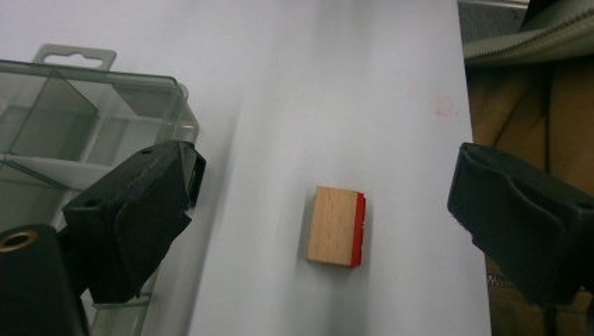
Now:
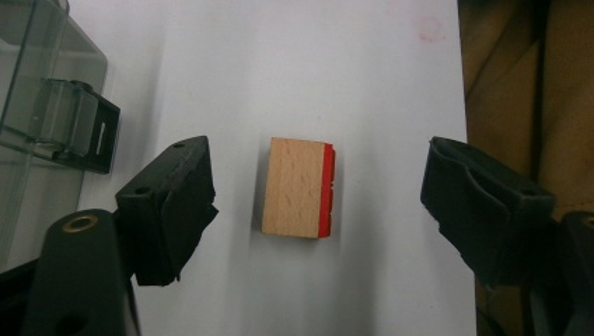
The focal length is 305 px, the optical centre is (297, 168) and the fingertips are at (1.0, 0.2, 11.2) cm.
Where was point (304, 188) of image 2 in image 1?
[341, 225]
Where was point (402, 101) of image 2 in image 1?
[422, 161]
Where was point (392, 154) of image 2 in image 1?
[414, 204]
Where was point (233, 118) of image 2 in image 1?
[287, 171]
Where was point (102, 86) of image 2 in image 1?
[195, 144]
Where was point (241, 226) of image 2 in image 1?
[290, 255]
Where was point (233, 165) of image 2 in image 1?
[285, 209]
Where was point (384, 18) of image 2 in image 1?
[406, 99]
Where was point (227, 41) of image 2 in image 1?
[284, 114]
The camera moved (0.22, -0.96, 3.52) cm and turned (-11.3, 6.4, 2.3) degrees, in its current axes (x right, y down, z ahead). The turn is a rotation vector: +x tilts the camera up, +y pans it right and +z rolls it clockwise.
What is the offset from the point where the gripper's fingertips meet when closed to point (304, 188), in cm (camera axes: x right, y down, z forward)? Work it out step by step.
Same point in image 1: (341, 225)
Lens distortion: small
Without the rotation = (341, 225) rotated by (11.3, -6.4, -2.3) degrees = (307, 163)
Parallax in y = 163 - 188 = -25 px
Pixels from centre = 163 - 168 = -5 px
Depth = (focal length × move down - pixels from centre × move ahead) / parallax = (305 × (-0.96) - (-5) × 3.52) / (-25) = (-292.8 - (-17.6)) / (-25) = -275.2 / (-25) = 11.0 cm
Right of the camera = (x - centre x) × depth / focal length = (304 - 297) × 11.0 / 305 = 0.3 cm
Down from the camera = (y - centre y) × depth / focal length = (188 - 168) × 11.0 / 305 = 0.7 cm
From the fingertips = (right, down, depth) - fingertips = (0.3, 0.7, 11.0) - (1.0, 0.2, 11.2) = (-0.7, 0.5, -0.2) cm
Between the fingers? yes
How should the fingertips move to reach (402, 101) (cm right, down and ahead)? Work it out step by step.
Same point in image 1: (422, 161)
Lens distortion: small
Without the rotation = (422, 161) rotated by (11.3, -6.4, -2.3) degrees = (385, 97)
Parallax in x = 385 - 402 = -17 px
Pixels from centre = 385 - 297 = 88 px
Depth = (focal length × move right - pixels from centre × move ahead) / parallax = (305 × 0.22 - 88 × 3.52) / (-17) = (67.1 - 309.76) / (-17) = -242.66 / (-17) = 14.3 cm
Right of the camera = (x - centre x) × depth / focal length = (402 - 297) × 14.3 / 305 = 4.9 cm
Down from the camera = (y - centre y) × depth / focal length = (101 - 168) × 14.3 / 305 = -3.1 cm
From the fingertips = (right, down, depth) - fingertips = (4.9, -3.1, 14.3) - (1.0, 0.2, 11.2) = (3.9, -3.3, 3.1) cm
Between the fingers? no
